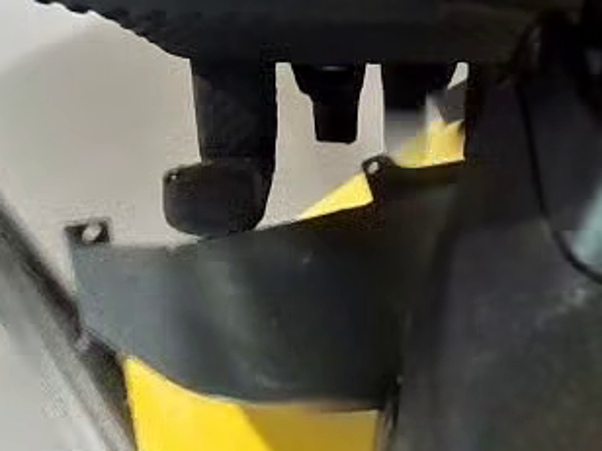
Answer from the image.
From the lens, point x=505, y=375 is about three inches away.
In this image, the depth of point x=229, y=289 is roughly four inches.
Point x=239, y=157 has a depth from the camera of five inches.
Along the camera's viewing axis, point x=546, y=114 is two inches out.
From the viewpoint of this photo, point x=458, y=231 is three inches away.
Between point x=303, y=260 and point x=520, y=297, the object deeper in the scene is point x=303, y=260.
